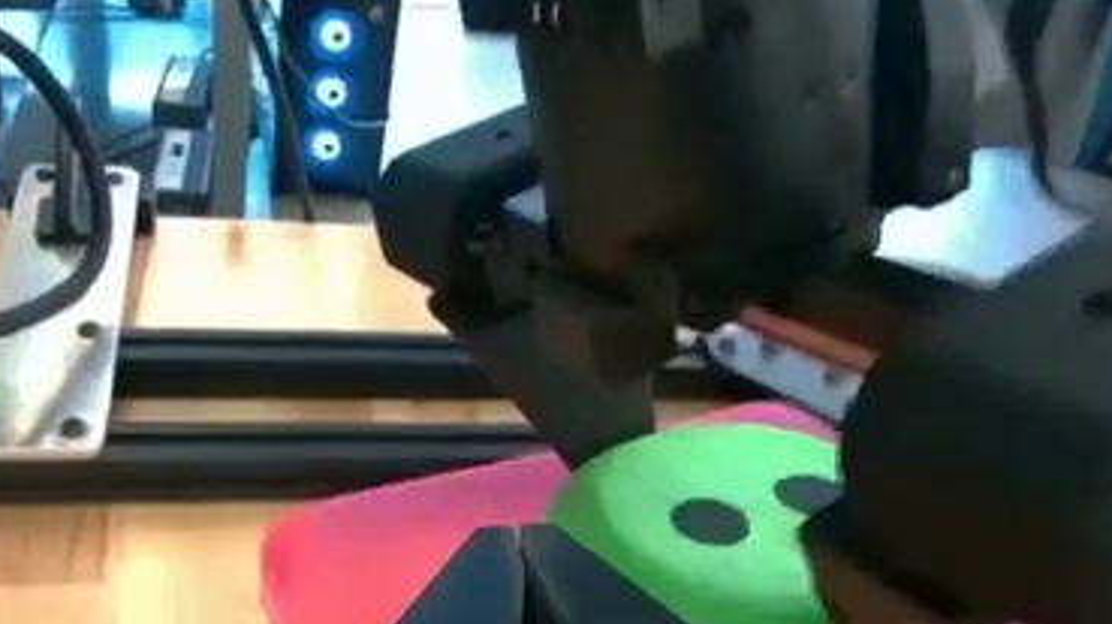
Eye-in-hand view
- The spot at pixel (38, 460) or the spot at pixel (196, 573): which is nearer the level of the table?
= spot at pixel (196, 573)
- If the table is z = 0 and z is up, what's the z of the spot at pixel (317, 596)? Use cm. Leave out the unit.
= 5.6
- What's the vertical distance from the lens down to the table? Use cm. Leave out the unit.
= 25.9
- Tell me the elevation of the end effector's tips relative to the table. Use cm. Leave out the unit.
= 17.6
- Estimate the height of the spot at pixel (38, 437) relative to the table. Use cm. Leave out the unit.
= 2.4
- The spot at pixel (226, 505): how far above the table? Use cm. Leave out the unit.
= 0.0
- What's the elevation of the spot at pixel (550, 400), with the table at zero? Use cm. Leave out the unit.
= 11.1
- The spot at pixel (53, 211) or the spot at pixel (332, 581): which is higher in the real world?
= spot at pixel (332, 581)
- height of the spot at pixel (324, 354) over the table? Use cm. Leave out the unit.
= 2.0
